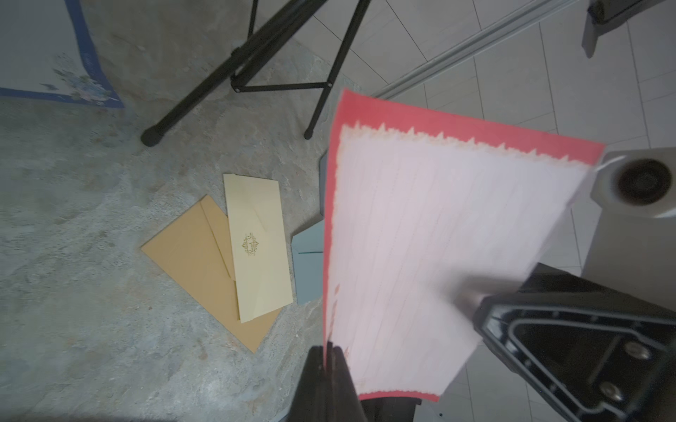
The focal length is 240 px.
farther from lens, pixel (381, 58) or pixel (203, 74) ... Pixel (381, 58).
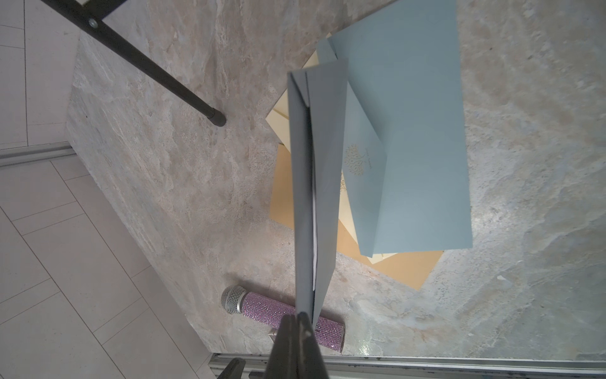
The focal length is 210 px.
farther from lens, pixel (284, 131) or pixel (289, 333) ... Pixel (284, 131).
